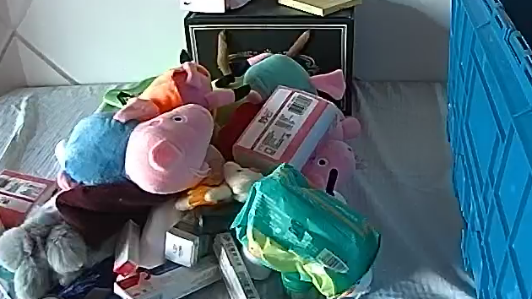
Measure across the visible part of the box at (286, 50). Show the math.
True size: about 28.5 cm
Edges: (185, 35), (352, 61)
Size in the image = sqrt((352 - 185)^2 + (61 - 35)^2) = 169 px
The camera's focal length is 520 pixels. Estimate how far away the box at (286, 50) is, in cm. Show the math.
Distance from the camera = focal length * true size / size in the image = 520 * 28.5 / 169 = 87.7 cm
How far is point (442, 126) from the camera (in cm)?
86.9
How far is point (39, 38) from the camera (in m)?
1.056
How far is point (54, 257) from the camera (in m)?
0.517
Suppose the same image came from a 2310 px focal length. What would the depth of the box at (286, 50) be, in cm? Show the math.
Distance from the camera = focal length * true size / size in the image = 2310 * 28.5 / 169 = 389.6 cm
